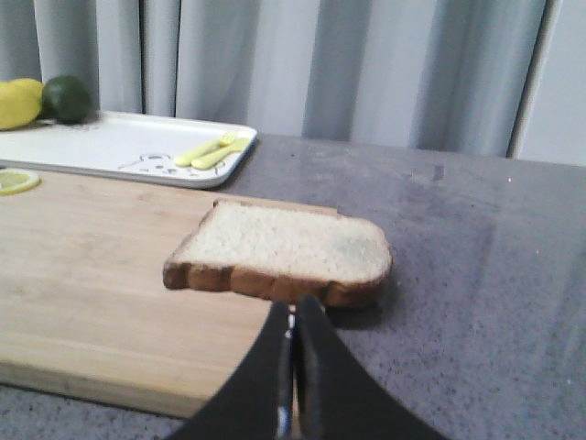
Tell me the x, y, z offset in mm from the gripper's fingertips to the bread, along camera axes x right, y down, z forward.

[-19, -4, 177]

